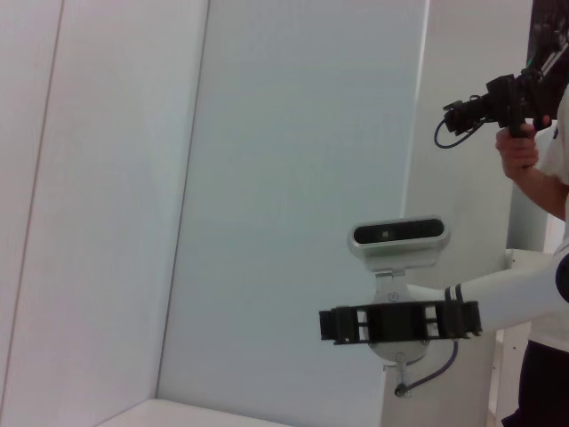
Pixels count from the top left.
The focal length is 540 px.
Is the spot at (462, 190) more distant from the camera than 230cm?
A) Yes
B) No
B

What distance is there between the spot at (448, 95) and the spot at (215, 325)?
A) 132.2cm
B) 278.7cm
A

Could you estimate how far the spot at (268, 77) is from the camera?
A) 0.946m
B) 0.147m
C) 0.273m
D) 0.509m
A

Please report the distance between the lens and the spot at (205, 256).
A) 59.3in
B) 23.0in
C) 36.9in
C

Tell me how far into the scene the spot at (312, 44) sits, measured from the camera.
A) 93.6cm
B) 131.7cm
A

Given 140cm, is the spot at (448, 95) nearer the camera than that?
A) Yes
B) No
B

